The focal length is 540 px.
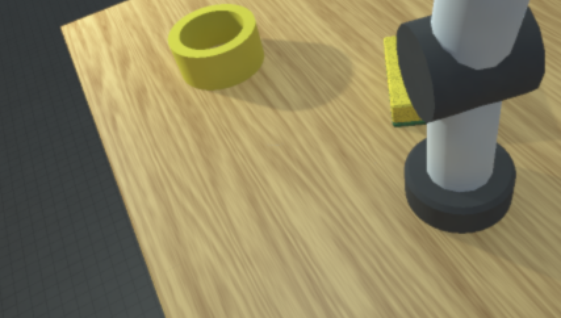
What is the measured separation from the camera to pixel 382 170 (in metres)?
0.50

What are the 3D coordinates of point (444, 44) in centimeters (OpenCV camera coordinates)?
(9.9, -7.0, 31.7)

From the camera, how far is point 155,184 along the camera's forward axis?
1.777ft

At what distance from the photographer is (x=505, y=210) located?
16.79 inches

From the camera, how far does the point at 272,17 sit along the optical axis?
2.292 feet

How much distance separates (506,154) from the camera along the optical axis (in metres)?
0.43

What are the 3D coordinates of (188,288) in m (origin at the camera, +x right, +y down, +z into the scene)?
(-0.075, 0.107, 0.456)

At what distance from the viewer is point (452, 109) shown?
0.34m

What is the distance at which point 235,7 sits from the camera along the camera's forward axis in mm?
642

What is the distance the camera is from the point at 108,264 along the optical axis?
4.744ft

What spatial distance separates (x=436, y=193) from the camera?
0.42 m

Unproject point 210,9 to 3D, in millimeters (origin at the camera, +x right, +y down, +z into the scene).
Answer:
(-83, -179, 648)
